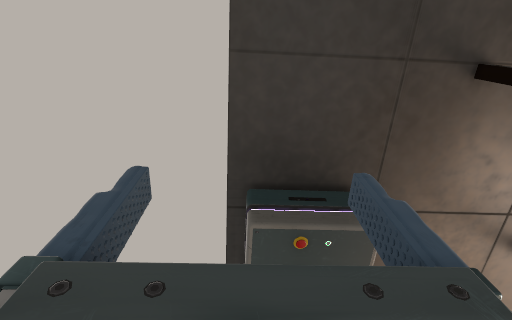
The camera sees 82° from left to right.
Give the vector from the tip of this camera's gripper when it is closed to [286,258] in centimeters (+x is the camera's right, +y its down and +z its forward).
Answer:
(10.4, 31.4, 81.3)

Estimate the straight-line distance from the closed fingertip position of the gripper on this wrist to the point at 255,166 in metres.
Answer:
0.962

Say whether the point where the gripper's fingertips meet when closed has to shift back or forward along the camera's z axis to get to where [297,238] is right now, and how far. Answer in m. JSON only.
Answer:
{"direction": "forward", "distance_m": 0.779}

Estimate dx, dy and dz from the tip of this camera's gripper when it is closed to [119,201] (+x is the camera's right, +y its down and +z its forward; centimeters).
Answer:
(-5.5, 0.3, -4.0)

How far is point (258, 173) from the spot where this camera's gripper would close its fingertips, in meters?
0.975

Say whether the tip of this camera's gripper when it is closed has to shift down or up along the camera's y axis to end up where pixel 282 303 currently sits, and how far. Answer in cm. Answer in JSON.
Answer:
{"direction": "down", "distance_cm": 1.7}

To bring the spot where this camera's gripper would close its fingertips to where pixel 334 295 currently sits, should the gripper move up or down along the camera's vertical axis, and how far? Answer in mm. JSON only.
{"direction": "down", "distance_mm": 17}

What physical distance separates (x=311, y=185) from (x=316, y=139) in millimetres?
194

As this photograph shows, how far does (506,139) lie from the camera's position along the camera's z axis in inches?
43.87

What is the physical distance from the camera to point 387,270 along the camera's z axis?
7.5 cm

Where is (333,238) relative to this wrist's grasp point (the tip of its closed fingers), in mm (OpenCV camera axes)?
(254, 241, 787)

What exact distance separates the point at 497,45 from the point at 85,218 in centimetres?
129.5

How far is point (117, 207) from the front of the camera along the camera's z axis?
11.9 centimetres

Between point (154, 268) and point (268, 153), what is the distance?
1037 millimetres

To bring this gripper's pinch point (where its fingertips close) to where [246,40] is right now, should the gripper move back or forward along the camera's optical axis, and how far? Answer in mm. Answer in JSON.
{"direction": "forward", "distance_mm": 784}

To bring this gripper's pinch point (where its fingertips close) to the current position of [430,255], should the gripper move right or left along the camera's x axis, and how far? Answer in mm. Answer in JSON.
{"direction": "right", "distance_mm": 62}

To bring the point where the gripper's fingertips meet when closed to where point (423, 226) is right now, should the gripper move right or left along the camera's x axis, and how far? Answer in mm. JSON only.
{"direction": "right", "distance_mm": 69}

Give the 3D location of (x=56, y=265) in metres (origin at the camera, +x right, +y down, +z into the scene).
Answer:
(-0.048, 0.026, 0.071)

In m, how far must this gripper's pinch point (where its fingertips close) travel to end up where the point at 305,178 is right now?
1.010

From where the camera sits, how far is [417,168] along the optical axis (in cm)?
115.1
